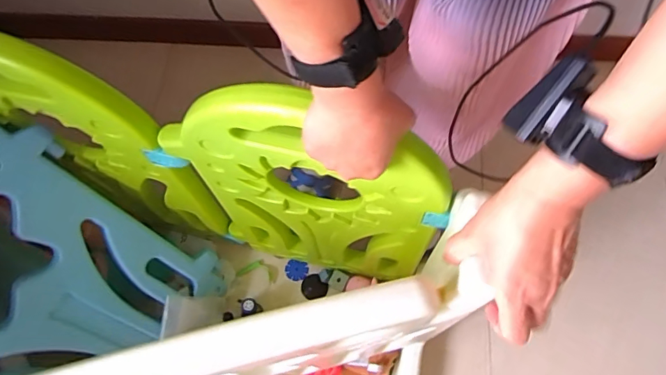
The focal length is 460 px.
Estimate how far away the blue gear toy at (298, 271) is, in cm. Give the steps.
Endpoints: (284, 270), (309, 270)
True size ≈ 5.2 cm
Apparent size = 309 − 284 = 25 px
Distance = focal length × true size ÷ apparent size = 460 × 5.2 ÷ 25 = 95.7 cm
